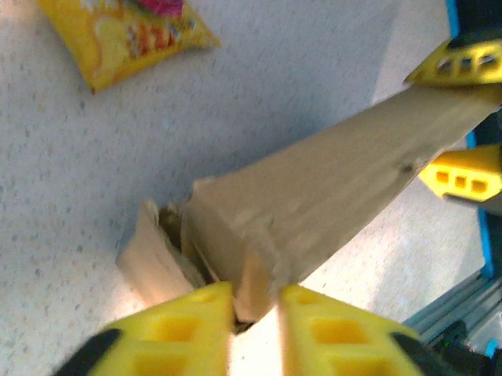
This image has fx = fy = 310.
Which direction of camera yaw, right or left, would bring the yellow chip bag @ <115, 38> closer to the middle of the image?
left
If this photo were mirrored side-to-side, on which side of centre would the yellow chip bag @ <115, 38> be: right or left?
right
